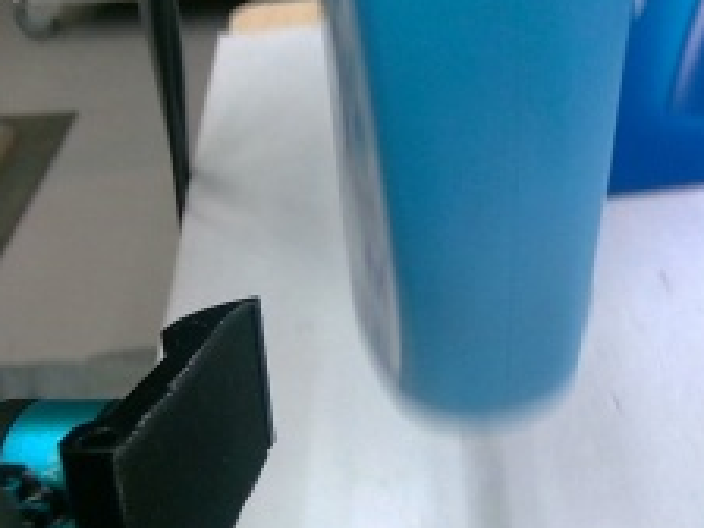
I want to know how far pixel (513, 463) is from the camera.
Maybe 24.0 centimeters.
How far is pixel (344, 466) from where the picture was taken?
Around 25.1 centimeters.
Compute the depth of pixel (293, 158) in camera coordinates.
Its depth is about 39.0 centimeters.
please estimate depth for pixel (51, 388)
Estimated at 42.1 centimeters.
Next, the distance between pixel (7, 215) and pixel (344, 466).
151.1 centimeters or so.
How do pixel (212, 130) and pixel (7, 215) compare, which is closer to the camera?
Pixel (212, 130), by the look of it.
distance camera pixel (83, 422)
Around 7.9 centimeters.
